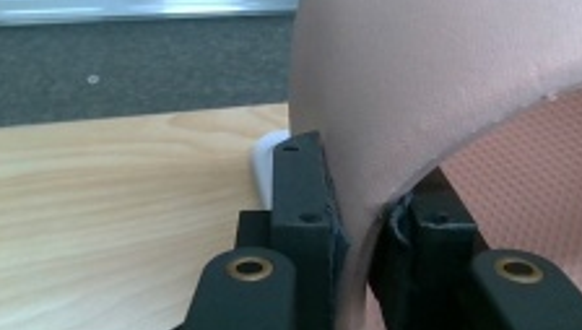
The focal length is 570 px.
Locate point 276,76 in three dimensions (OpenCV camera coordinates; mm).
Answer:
(-31, -193, 1237)

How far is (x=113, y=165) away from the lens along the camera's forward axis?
1.163ft

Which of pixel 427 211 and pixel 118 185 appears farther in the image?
pixel 118 185

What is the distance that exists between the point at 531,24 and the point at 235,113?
323 mm

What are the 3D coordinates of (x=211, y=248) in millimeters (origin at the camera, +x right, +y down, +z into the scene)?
(-48, 51, 345)

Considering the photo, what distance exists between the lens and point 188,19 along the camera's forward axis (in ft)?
4.11

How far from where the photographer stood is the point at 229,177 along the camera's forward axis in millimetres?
370

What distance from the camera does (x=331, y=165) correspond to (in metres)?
0.10

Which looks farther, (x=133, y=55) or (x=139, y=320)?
(x=133, y=55)

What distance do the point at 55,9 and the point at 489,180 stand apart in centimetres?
119.2

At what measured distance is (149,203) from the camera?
0.35m

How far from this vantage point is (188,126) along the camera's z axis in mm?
380

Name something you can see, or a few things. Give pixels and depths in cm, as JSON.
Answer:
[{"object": "strap", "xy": [546, 29], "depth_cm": 7.8}, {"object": "metal rail", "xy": [27, 1], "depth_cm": 116.7}]

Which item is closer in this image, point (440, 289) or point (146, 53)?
point (440, 289)

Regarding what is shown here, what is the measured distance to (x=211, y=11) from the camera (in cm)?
127.2

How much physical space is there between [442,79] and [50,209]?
0.988ft

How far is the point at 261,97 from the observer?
47.24 inches

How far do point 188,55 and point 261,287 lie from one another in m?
1.18
